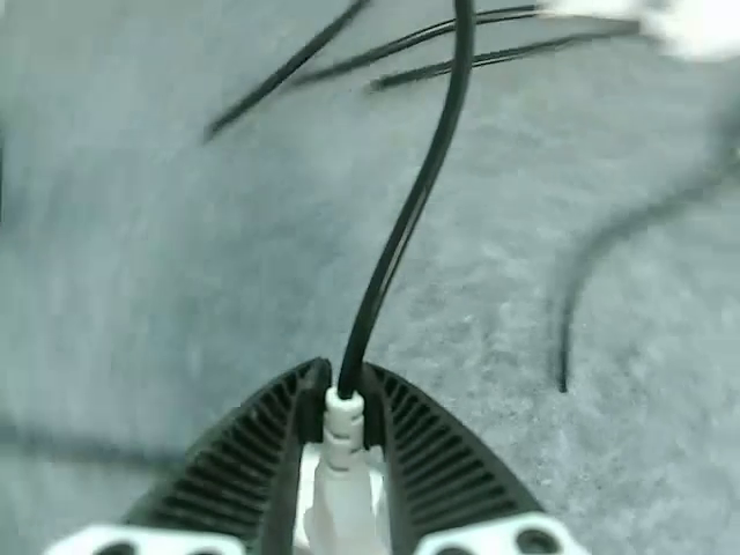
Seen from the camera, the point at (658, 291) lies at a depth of 21.0 centimetres.
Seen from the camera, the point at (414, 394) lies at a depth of 11.1 centimetres.
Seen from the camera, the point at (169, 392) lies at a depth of 22.9 centimetres.
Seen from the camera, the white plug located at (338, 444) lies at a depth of 11.4 centimetres.
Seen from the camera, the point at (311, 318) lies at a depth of 22.7 centimetres.
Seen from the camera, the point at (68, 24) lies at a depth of 28.4 centimetres.
